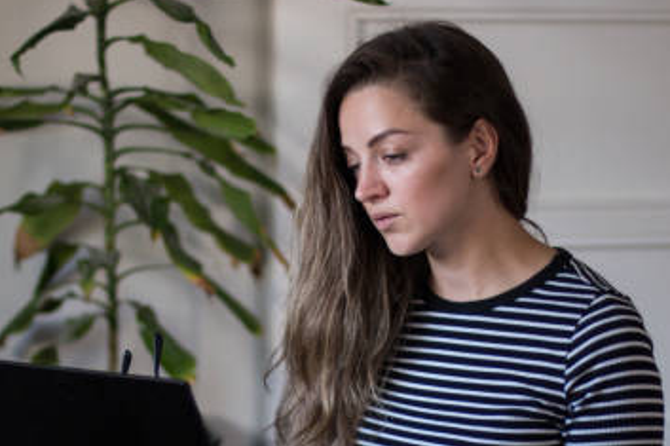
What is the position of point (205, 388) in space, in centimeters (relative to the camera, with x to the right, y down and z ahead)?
(-28, 36, 281)

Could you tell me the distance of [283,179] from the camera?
106 inches

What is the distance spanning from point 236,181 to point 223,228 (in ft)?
0.35

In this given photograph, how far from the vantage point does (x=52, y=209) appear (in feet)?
8.00

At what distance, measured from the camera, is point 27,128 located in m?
2.50

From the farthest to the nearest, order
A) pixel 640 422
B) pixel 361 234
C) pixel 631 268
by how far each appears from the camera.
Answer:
pixel 631 268 → pixel 361 234 → pixel 640 422

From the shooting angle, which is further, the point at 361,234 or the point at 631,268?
the point at 631,268

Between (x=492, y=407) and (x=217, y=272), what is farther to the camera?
(x=217, y=272)

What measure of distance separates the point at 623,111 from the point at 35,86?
1252 millimetres

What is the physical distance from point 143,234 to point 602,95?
3.37 ft

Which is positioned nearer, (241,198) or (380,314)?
(380,314)

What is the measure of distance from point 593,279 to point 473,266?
0.48 ft

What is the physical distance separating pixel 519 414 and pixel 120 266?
1474 millimetres

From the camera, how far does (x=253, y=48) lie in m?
2.77

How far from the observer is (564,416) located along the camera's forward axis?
1419 millimetres

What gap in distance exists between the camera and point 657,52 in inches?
112

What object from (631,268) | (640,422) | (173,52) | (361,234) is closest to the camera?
(640,422)

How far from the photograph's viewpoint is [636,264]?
2859 mm

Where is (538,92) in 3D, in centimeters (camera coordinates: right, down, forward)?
(43, -28, 280)

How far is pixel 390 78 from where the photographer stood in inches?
59.3

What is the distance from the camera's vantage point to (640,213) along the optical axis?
2.85 meters

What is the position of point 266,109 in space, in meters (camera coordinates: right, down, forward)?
(-0.15, -0.24, 2.78)

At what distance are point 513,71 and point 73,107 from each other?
3.06 ft
